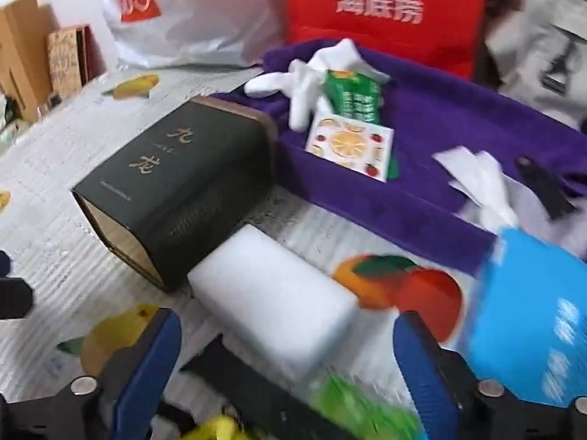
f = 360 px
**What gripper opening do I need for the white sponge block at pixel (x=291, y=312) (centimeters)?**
about 5 centimeters

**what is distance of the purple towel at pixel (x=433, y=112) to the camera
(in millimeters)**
about 337 millimeters

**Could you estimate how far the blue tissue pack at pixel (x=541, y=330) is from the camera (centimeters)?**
about 12 centimeters

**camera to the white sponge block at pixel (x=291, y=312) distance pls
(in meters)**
about 0.17 meters

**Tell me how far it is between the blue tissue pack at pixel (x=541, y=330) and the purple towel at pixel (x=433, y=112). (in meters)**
about 0.27 meters

